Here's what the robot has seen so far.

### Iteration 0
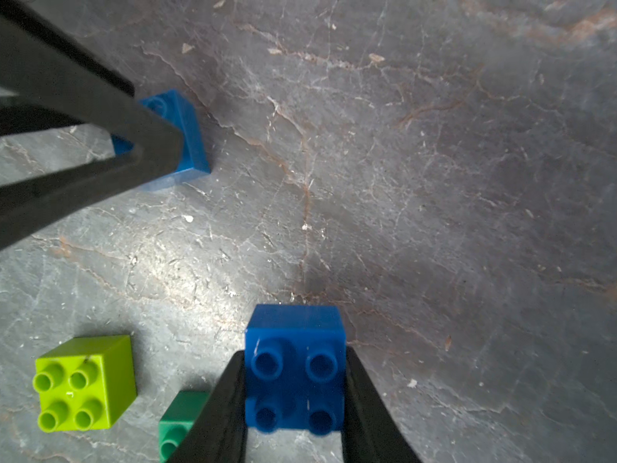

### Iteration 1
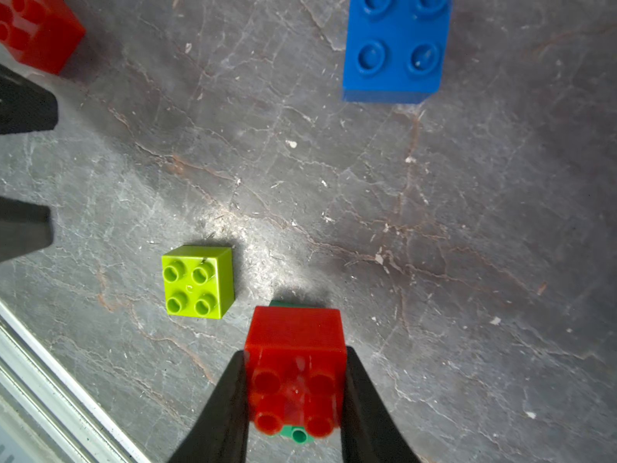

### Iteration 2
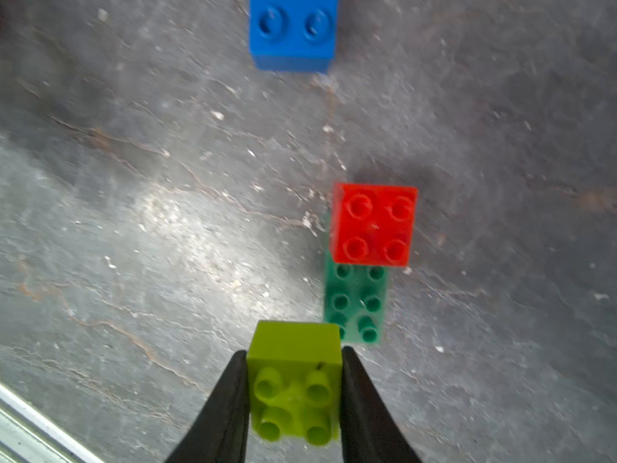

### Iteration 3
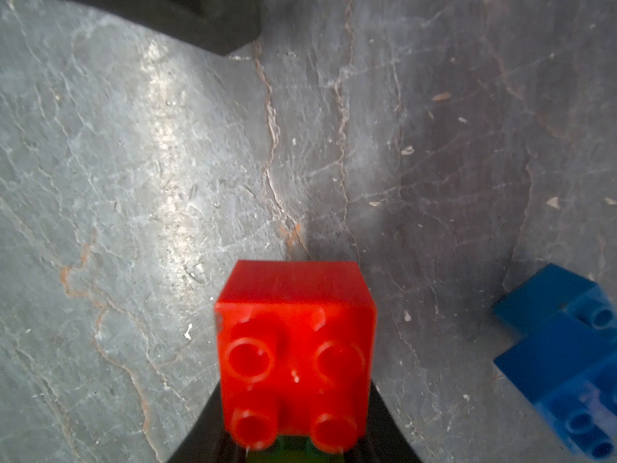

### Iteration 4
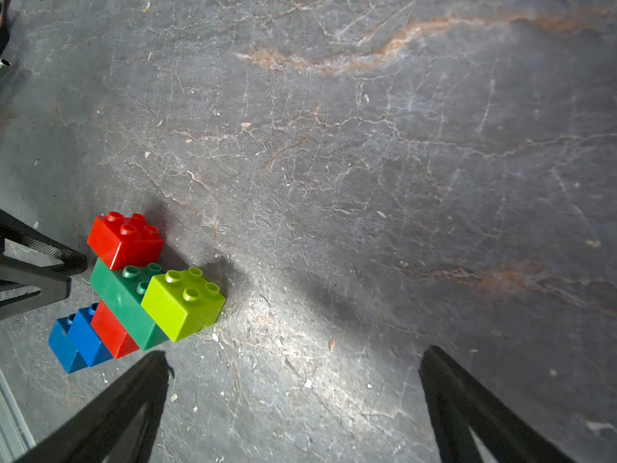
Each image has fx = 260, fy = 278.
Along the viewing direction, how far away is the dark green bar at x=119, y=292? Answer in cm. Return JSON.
{"estimate_cm": 15.2}
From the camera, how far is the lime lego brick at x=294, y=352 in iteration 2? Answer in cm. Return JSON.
{"estimate_cm": 8.7}
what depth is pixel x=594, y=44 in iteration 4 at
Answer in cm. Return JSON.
{"estimate_cm": 10.6}
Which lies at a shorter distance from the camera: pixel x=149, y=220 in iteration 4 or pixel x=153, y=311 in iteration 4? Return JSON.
{"estimate": "pixel x=153, y=311 in iteration 4"}
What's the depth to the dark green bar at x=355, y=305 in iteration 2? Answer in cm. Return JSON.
{"estimate_cm": 13.6}
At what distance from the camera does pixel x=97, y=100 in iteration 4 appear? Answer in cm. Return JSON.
{"estimate_cm": 21.3}
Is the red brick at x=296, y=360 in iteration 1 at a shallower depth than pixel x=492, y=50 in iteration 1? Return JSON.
{"estimate": true}
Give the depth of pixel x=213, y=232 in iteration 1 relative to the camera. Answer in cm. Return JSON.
{"estimate_cm": 14.5}
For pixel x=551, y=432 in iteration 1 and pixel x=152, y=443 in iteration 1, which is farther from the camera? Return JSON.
{"estimate": "pixel x=152, y=443 in iteration 1"}
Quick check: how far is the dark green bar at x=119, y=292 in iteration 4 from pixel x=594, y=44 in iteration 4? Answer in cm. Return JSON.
{"estimate_cm": 25.2}
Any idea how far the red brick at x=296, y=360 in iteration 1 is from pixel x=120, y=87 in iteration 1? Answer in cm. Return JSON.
{"estimate_cm": 16.0}
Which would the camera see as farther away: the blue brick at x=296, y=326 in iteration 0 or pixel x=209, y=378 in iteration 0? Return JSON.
{"estimate": "pixel x=209, y=378 in iteration 0"}
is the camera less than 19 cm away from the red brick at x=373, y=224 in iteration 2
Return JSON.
{"estimate": true}
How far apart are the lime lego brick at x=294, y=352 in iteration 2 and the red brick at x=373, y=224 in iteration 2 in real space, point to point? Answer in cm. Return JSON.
{"estimate_cm": 5.5}
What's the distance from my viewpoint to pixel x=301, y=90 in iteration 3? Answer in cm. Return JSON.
{"estimate_cm": 9.5}
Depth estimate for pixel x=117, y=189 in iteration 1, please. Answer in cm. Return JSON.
{"estimate_cm": 14.7}
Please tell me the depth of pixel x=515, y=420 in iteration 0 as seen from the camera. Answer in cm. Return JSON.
{"estimate_cm": 13.3}
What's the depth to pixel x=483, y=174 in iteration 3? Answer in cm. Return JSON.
{"estimate_cm": 11.0}
